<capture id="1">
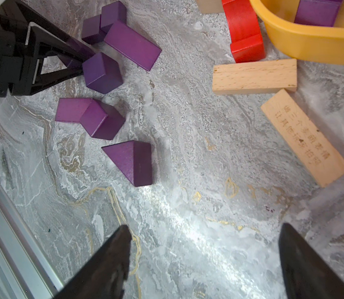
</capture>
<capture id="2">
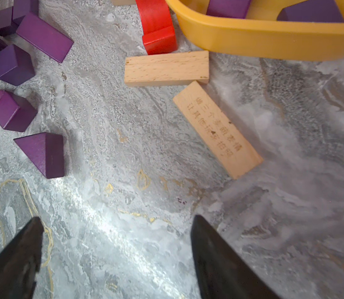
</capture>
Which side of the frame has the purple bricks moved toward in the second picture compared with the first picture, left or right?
left
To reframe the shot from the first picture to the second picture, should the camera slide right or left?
right
